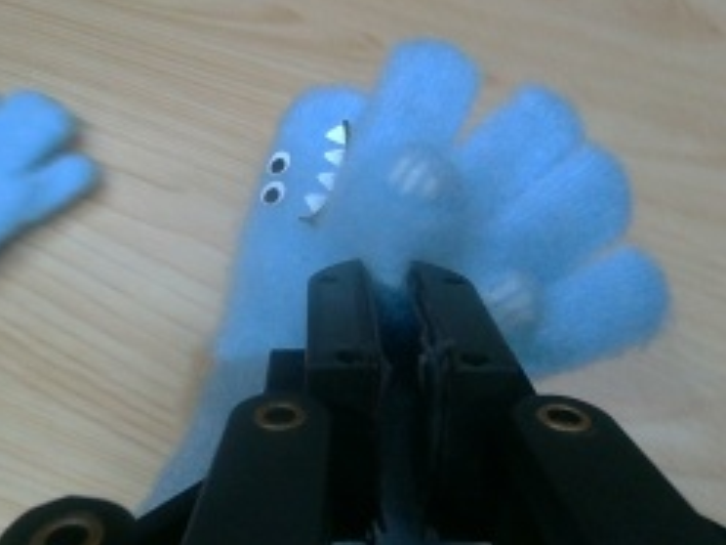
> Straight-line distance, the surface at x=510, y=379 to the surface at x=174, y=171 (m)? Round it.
The distance is about 0.18 m.
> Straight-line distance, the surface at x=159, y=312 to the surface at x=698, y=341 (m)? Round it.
The distance is about 0.17 m.
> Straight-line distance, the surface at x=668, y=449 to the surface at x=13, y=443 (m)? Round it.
The distance is about 0.20 m.
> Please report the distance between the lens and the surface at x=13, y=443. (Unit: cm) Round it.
It's roughly 18 cm from the lens.
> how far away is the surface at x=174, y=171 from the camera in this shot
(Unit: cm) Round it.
That's 23 cm.
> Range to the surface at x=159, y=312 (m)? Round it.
I'd say 0.20 m.
